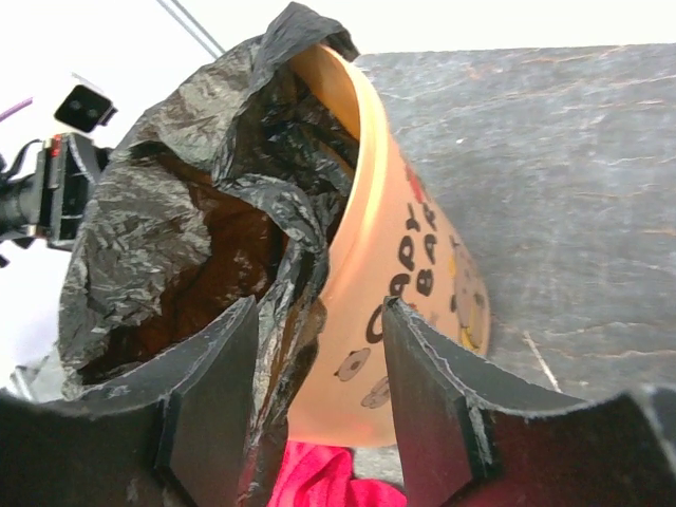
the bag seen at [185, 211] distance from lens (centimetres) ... 31.3
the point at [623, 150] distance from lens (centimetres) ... 38.9
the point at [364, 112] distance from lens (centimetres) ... 20.9
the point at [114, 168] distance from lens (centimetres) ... 31.7
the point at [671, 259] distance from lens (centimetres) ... 33.6
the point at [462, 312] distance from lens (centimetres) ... 30.2
